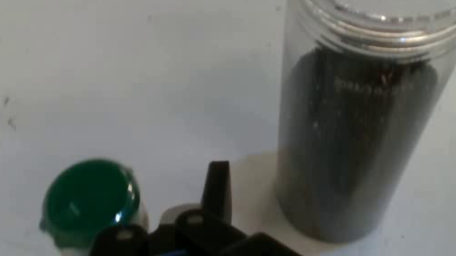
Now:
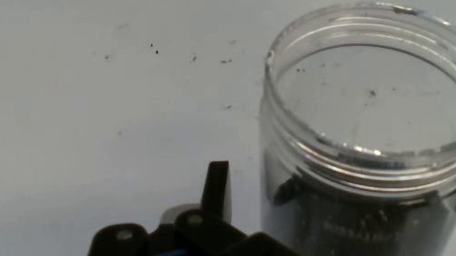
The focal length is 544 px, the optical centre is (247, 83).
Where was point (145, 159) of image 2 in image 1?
[174, 42]
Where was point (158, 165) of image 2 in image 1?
[186, 48]
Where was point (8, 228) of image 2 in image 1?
[55, 97]
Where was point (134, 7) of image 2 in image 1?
out of view
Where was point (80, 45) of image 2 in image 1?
out of view
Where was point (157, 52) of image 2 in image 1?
out of view
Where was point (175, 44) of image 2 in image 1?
out of view
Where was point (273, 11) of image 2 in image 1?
out of view
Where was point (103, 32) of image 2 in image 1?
out of view
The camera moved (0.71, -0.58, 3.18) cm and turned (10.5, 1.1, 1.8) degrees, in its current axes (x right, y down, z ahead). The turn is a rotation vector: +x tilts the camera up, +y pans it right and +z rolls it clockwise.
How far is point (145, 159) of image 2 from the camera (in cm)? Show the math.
Match in image 1: (174, 42)
Lens distortion: small
Corrected for the turn = (174, 42) rotated by (-10.5, -1.1, -1.8) degrees = (163, 145)
Disparity in x = 163 - 145 = 18 px
Pixels from centre = 163 - 247 = -84 px
Depth = (focal length * move right - pixels from centre * move ahead) / disparity = (544 * 0.71 - (-84) * 3.18) / 18 = (386.24 - (-267.12)) / 18 = 653.36 / 18 = 36.3 cm
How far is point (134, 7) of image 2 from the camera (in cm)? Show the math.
Match in image 1: out of view, so can't triangulate
Depth: about 48.7 cm
